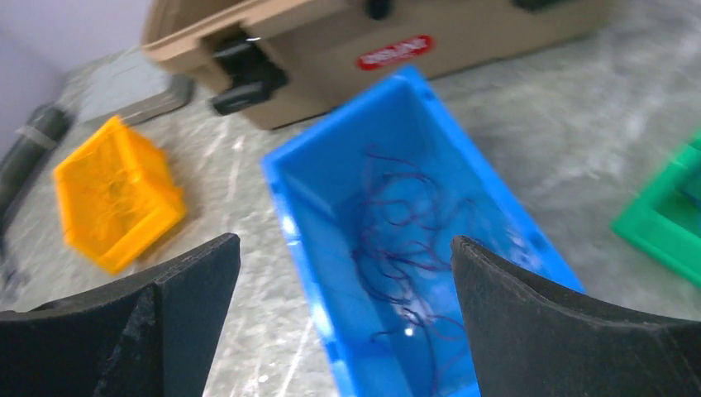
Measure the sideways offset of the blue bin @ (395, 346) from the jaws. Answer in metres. right: 0.040 metres
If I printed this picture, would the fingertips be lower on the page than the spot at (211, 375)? no
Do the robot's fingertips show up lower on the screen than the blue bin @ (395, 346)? no
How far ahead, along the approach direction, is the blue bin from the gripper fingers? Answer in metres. 0.021 metres
